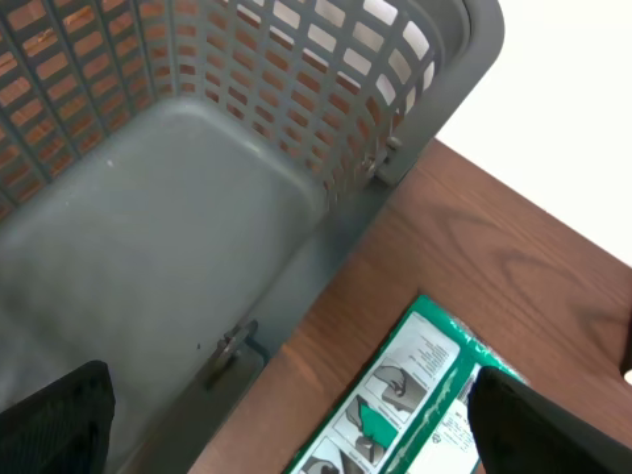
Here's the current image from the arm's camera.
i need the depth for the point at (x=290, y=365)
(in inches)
16.3 in
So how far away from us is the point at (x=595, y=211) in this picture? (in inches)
20.6 in
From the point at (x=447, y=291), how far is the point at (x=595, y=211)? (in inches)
8.4 in
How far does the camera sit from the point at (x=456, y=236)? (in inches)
20.3 in
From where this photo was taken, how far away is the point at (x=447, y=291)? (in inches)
19.0 in
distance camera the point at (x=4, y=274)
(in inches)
15.2 in
